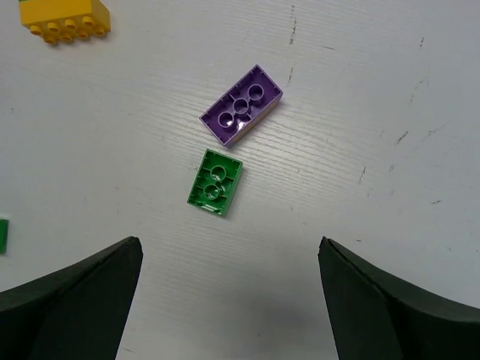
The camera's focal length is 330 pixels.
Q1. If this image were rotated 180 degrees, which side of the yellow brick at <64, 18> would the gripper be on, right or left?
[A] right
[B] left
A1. B

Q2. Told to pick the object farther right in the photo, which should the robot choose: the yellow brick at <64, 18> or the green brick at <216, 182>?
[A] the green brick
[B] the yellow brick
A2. A

